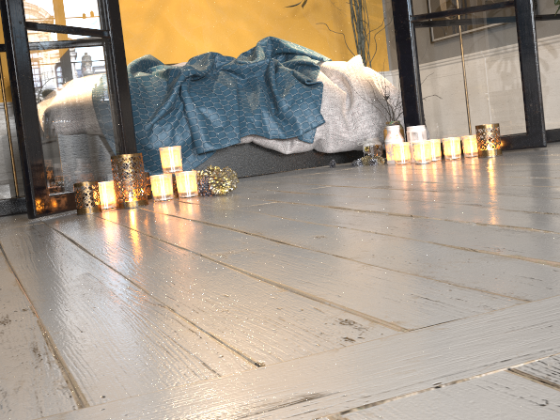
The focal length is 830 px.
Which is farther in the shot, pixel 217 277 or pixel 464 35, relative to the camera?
pixel 464 35

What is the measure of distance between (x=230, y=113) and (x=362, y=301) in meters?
3.02

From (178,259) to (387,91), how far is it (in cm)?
300

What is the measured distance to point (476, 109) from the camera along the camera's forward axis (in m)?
3.71

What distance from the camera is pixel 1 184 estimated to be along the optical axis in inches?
128

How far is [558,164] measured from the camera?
8.81ft

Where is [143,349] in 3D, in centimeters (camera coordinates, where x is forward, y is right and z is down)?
(91, -14, 15)

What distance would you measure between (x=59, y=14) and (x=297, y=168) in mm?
1540

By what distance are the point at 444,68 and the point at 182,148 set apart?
126cm

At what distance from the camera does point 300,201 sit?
2435 mm

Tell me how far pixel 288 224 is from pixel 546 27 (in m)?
2.74

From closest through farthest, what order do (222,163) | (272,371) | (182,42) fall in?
(272,371)
(222,163)
(182,42)

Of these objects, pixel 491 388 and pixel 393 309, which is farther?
pixel 393 309

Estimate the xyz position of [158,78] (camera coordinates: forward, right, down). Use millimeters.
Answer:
(4004, -577, -629)

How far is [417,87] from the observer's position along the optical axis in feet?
12.5

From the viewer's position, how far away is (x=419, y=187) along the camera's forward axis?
8.05 ft

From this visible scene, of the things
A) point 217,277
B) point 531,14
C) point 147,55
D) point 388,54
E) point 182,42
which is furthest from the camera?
point 388,54

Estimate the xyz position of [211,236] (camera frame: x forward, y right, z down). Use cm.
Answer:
(185, -15, 6)

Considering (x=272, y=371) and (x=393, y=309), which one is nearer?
(x=272, y=371)

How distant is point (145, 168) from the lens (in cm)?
389

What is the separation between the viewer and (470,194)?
2.09m

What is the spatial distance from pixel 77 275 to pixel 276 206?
0.95 meters

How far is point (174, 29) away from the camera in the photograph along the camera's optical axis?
612cm
